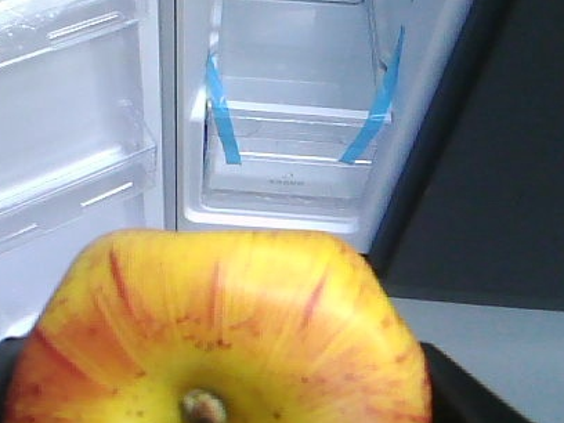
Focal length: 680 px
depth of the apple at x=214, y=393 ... 0.085 meters
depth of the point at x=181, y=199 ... 1.138 meters
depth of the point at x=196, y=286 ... 0.097 meters
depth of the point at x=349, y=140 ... 1.117 meters
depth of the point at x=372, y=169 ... 1.168 meters
